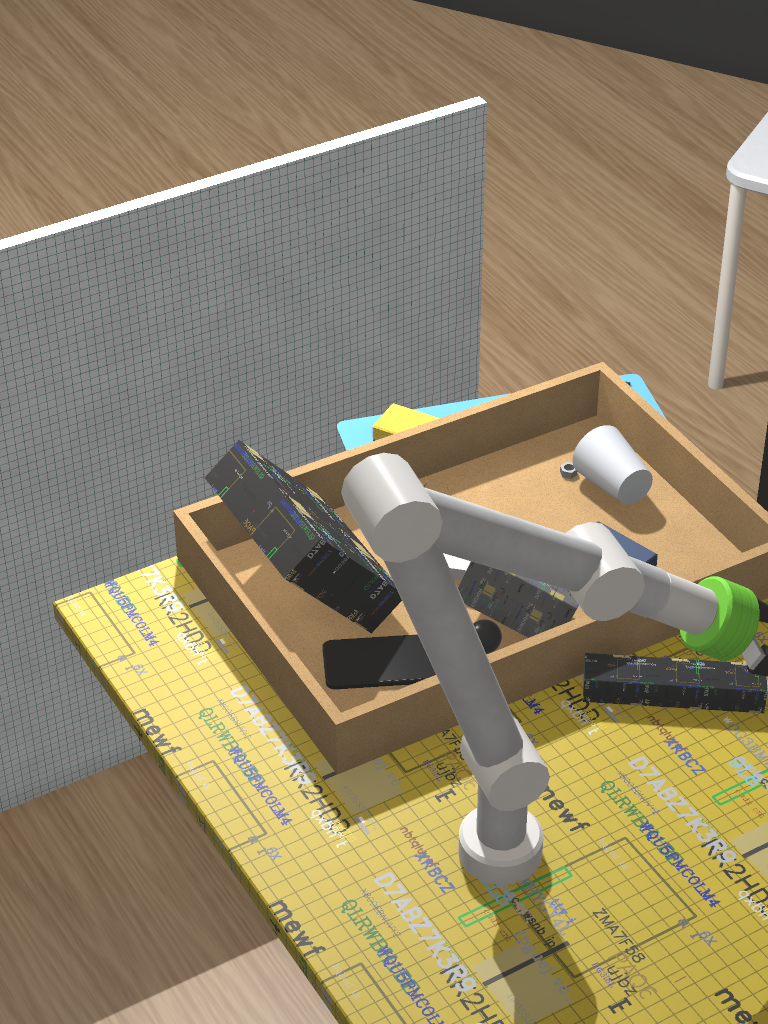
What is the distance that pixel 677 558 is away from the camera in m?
2.53

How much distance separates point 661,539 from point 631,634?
0.675 ft

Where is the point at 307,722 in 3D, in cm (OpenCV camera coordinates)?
(-8.2, 22.7, 230.0)

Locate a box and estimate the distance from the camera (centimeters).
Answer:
(304, 537), 231.7 centimeters

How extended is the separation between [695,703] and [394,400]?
35.63 inches

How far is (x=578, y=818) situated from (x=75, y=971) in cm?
99.1

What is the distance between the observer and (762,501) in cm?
309.8

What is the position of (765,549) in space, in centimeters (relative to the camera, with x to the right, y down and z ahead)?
(43.4, 4.3, 243.1)

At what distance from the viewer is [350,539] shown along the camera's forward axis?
245.4 centimetres

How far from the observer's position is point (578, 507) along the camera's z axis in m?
2.60

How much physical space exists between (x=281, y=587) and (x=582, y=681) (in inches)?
14.71

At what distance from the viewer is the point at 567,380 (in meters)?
2.68

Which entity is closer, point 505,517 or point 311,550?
point 505,517

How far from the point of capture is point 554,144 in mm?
4630

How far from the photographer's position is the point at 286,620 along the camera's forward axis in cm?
244.9

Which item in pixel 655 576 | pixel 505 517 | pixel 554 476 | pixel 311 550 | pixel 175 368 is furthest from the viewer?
pixel 175 368

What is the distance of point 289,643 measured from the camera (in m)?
2.42

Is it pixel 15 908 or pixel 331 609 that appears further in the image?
pixel 15 908
